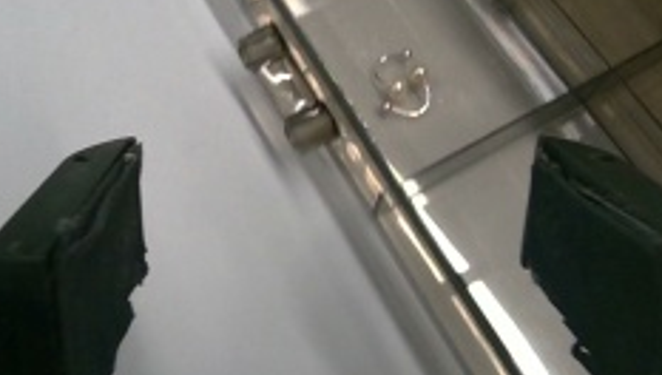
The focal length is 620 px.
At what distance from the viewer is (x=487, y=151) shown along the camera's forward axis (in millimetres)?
167

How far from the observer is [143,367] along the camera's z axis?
0.468 ft

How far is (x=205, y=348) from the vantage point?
0.145 metres

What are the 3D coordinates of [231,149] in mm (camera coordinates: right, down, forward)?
(-26, -10, 161)

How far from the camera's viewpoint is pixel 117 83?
0.165 metres

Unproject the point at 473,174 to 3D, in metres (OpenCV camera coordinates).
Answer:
(0.037, -0.004, 0.165)

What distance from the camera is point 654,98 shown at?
176 mm

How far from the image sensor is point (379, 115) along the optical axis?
16.8 cm

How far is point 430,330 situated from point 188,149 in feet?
0.247

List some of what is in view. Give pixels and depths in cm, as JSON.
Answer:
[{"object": "small metal latch", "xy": [285, 89], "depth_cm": 15.1}]

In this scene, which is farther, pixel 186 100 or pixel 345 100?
pixel 186 100

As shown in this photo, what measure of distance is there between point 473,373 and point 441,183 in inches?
1.84

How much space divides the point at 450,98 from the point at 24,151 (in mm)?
115

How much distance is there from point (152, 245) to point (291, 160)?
4.1cm

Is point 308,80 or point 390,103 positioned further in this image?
point 390,103

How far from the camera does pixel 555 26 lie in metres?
0.181

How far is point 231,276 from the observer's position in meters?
0.151

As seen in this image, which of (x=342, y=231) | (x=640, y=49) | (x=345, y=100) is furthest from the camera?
(x=640, y=49)
